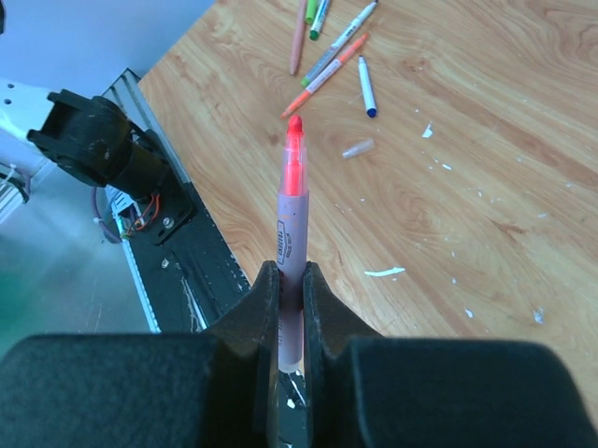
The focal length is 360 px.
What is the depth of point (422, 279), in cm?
29.0
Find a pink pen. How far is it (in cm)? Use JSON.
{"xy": [293, 193], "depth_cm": 11.9}
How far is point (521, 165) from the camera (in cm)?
28.6
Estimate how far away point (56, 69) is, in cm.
61.4
